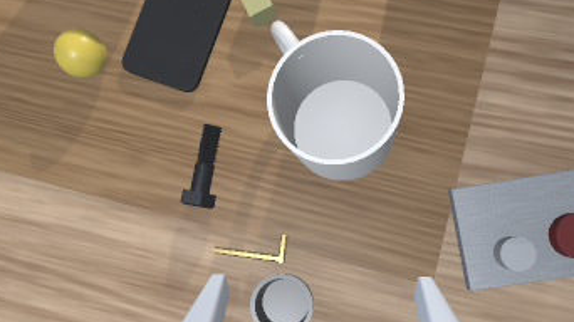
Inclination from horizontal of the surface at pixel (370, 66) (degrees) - 90 deg
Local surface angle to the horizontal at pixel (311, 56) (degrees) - 90 deg
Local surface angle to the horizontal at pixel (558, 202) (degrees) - 0 deg
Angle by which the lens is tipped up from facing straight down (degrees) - 14 deg
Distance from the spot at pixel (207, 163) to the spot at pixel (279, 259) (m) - 0.096 metres
